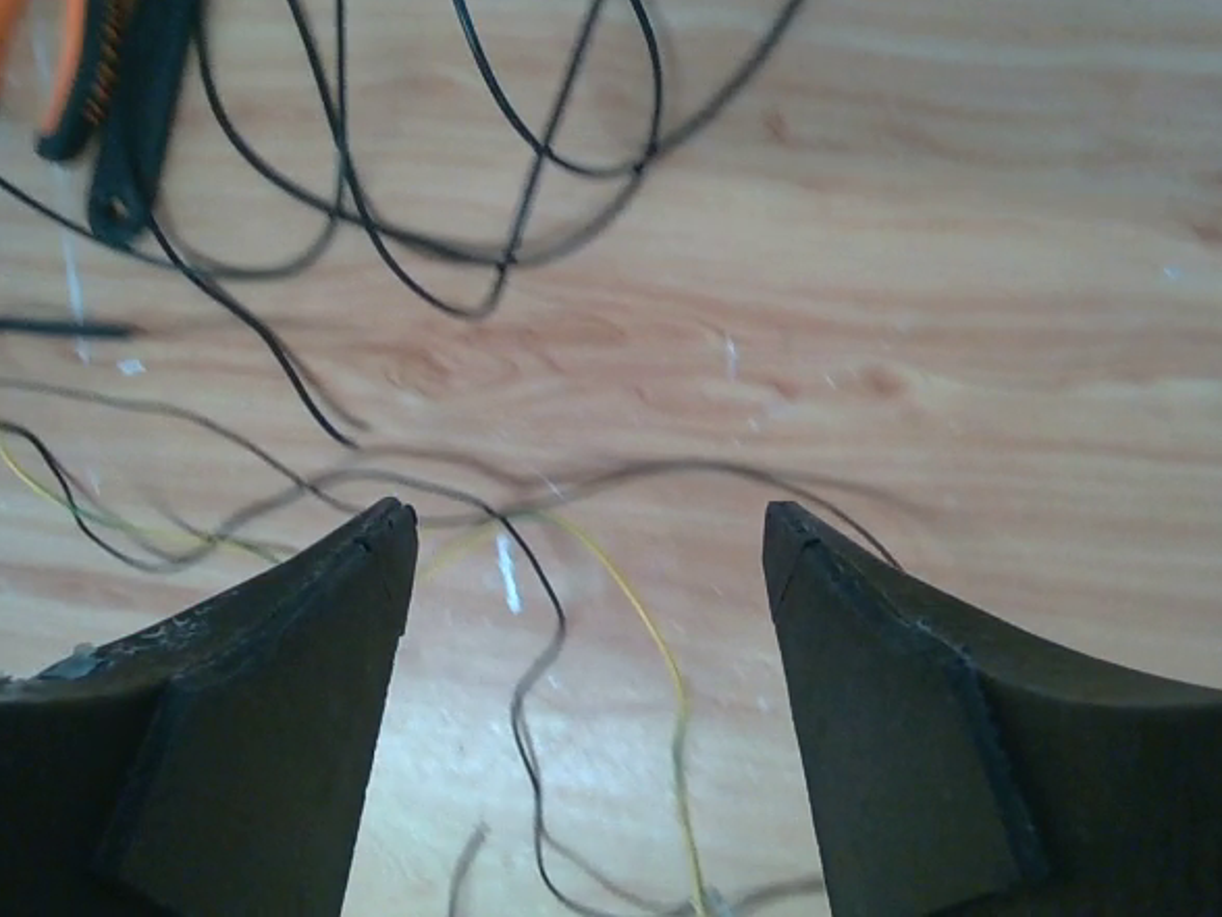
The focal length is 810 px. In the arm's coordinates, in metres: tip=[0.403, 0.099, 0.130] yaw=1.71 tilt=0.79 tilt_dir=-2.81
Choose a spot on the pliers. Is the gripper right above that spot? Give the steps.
Pliers: at (121, 65)
Going straight down, the gripper lands at: (639, 442)
Error right in the image ≈ -0.174 m
Error up in the image ≈ 0.124 m
Image right, in the arm's axes = (cos(yaw), sin(yaw)) = (cos(1.71), sin(1.71)) = (-0.139, 0.990)
Image up, in the arm's axes = (-sin(yaw), cos(yaw)) = (-0.990, -0.139)
Move = error right * image right + error up * image up = -0.174 * (-0.139, 0.990) + 0.124 * (-0.990, -0.139) = (-0.099, -0.189) m
Target = tip + move = (0.403, 0.099) + (-0.099, -0.189) = (0.304, -0.090) m
Distance to move = sqrt((-0.099)^2 + (-0.189)^2) = 0.213 m
Lined up (within 0.02 m)? 0.213 >= 0.02, so no
